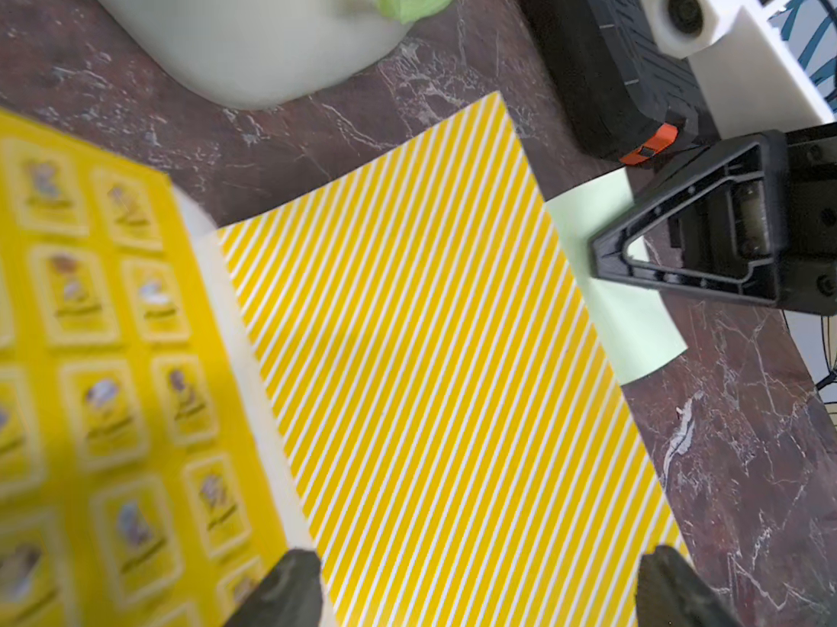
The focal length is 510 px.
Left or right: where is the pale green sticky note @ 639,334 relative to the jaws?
Right.
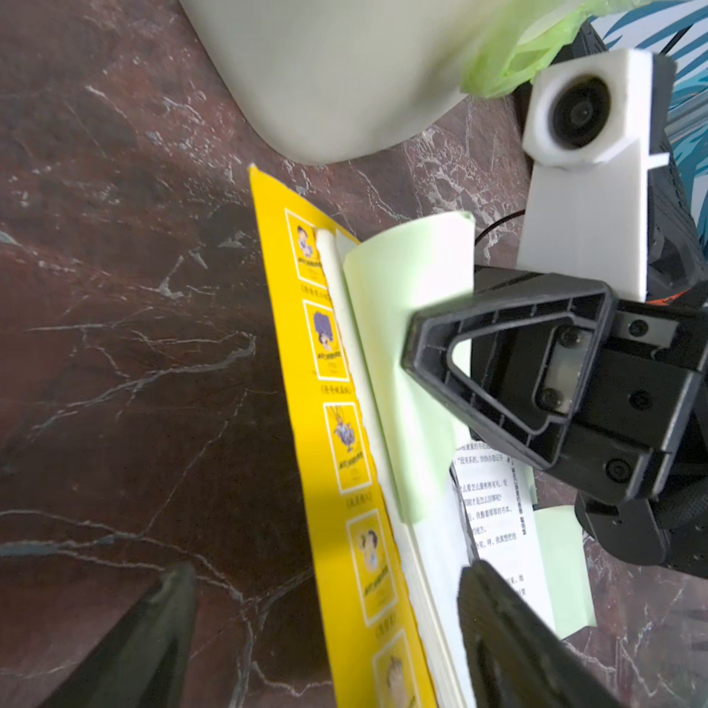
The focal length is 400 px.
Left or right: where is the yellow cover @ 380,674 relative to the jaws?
Right.
